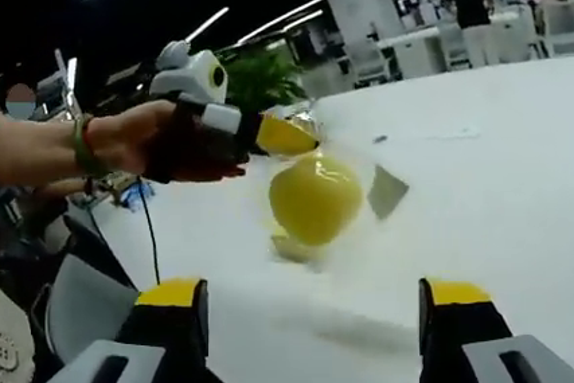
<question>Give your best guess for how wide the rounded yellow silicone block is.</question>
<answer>Roughly 0.080 m.</answer>
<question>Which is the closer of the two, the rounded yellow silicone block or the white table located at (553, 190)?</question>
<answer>The rounded yellow silicone block.</answer>
